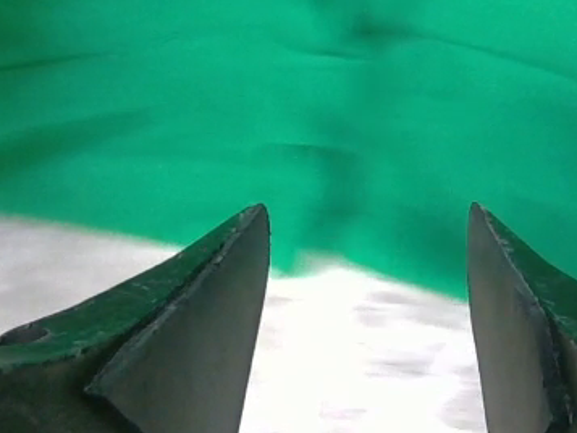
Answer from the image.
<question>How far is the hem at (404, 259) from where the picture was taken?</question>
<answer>In this image, the depth of the hem at (404, 259) is roughly 0.221 m.</answer>
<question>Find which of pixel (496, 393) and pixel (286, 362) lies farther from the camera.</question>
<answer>Seen from the camera, of pixel (496, 393) and pixel (286, 362) the further one is pixel (286, 362).</answer>
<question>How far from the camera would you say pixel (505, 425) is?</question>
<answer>From where the picture was taken, pixel (505, 425) is about 0.099 m away.</answer>
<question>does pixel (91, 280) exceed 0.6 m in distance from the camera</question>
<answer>no</answer>
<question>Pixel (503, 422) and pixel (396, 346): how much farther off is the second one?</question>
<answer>Depth-wise, pixel (396, 346) exceeds pixel (503, 422) by 0.131 m.</answer>
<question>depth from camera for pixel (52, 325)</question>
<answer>The distance between the lens and pixel (52, 325) is 0.089 m.</answer>
